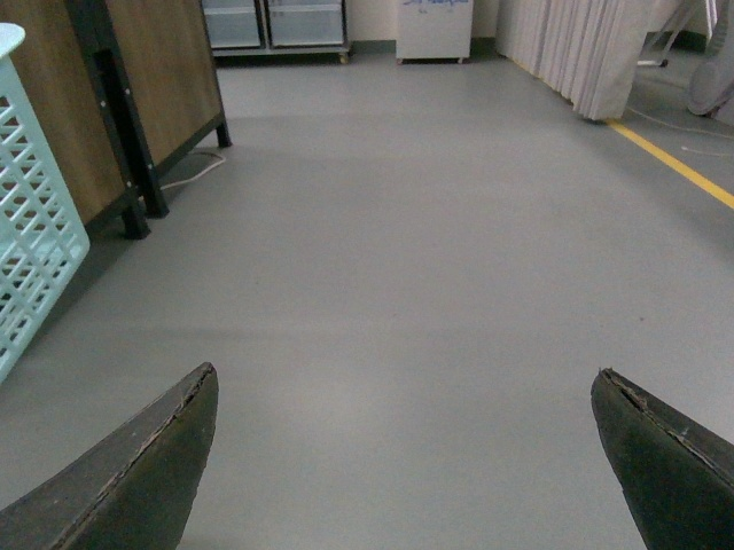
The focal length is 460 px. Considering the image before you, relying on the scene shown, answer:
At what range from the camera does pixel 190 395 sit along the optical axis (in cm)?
8.5

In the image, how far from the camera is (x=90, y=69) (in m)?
1.040

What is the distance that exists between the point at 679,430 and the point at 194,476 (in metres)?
0.088

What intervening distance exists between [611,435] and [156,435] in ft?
0.281

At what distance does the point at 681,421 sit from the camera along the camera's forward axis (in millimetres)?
79

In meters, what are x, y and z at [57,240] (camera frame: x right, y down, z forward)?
(-0.415, -0.054, 0.607)

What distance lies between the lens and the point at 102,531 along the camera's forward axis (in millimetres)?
63

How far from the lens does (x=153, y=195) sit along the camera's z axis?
1.281 metres

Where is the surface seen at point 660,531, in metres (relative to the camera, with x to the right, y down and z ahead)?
(0.051, 0.044, 0.079)

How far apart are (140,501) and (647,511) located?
0.287 ft

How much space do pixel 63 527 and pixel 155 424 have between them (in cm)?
2.0

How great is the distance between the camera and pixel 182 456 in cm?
8.2

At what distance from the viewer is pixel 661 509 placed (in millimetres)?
79

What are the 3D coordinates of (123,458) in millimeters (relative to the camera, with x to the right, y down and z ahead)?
(-37, 27, 69)

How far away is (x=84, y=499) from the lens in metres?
0.062

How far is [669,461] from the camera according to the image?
0.076 metres
